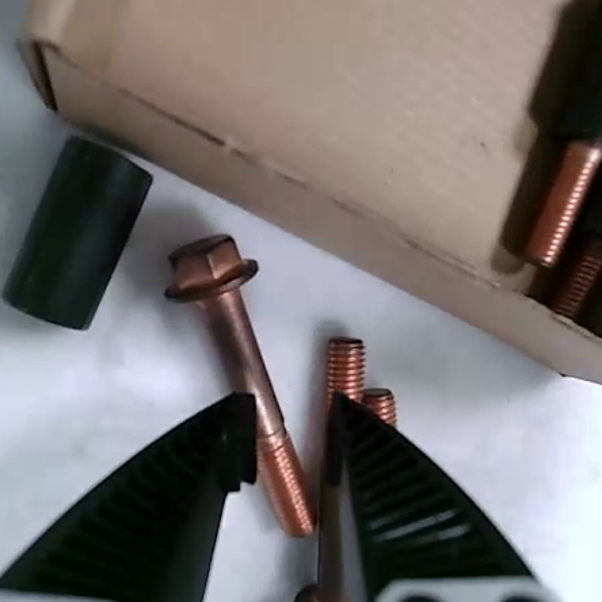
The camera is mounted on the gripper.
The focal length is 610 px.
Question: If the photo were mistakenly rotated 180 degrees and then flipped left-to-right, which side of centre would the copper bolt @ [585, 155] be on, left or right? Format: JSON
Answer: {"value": "right"}

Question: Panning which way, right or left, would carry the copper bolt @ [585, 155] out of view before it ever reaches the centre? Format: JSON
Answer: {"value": "left"}

